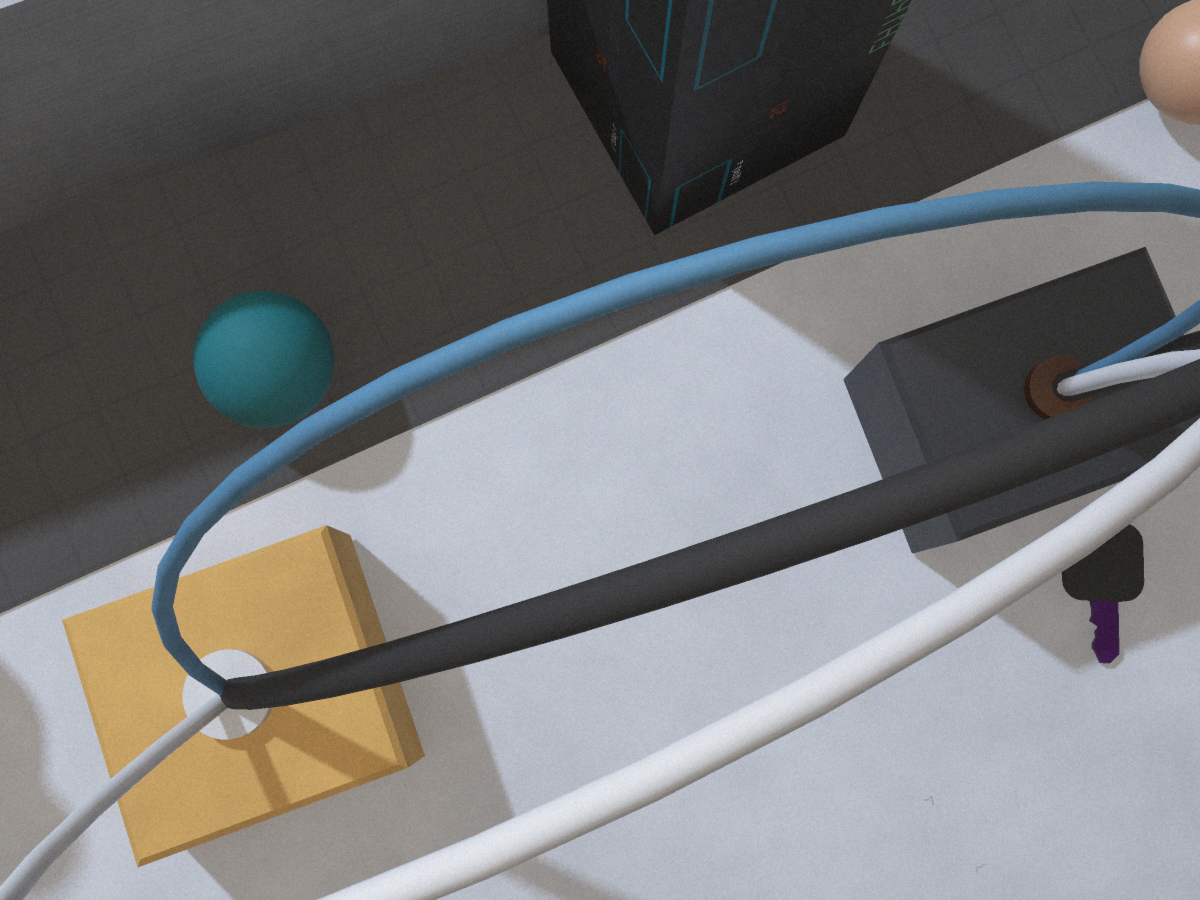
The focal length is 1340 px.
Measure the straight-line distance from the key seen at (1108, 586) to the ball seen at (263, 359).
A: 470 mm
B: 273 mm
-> B
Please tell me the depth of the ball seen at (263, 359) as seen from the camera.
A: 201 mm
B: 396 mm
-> B
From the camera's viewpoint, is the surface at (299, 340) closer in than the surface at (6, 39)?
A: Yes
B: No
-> B
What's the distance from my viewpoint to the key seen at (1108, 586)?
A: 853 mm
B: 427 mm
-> B
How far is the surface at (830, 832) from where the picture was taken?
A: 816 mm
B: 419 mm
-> B
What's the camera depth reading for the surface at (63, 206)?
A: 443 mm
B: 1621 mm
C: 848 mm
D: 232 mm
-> A
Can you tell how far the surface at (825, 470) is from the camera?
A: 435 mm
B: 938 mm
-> A
